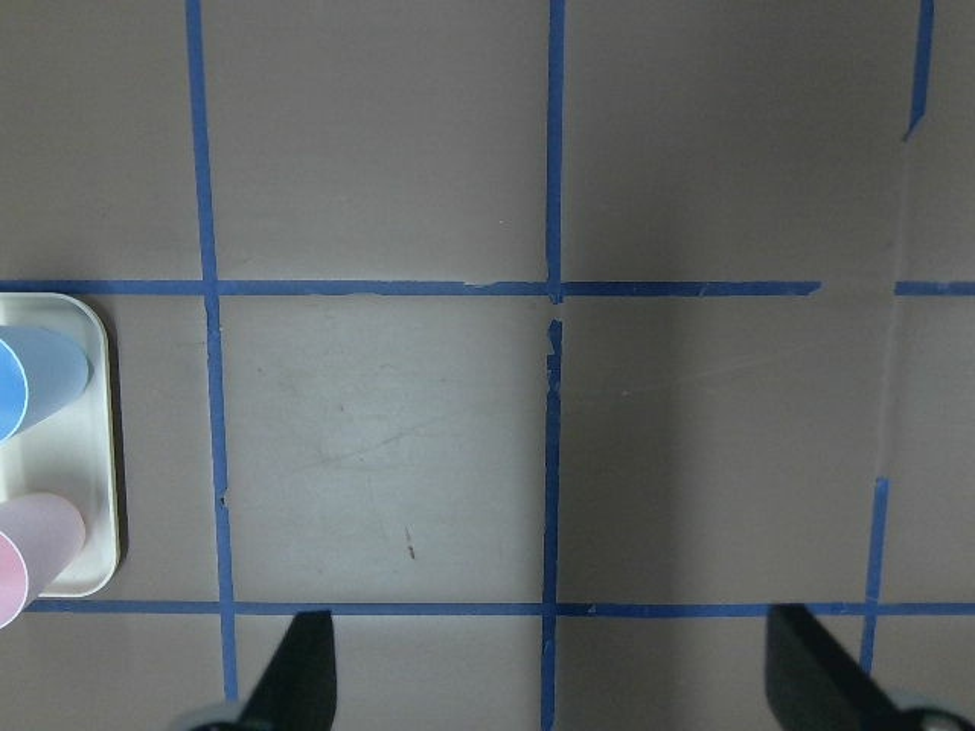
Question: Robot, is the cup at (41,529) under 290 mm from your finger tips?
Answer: nope

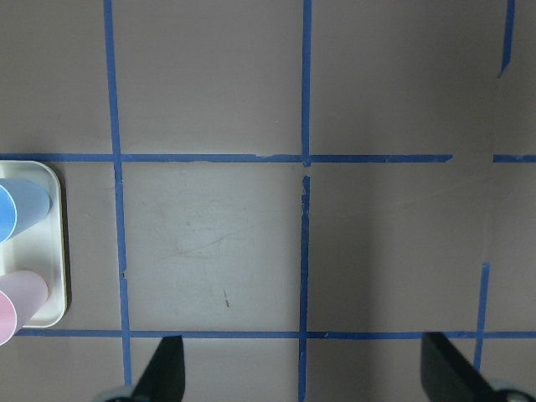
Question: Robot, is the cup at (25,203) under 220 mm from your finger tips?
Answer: nope

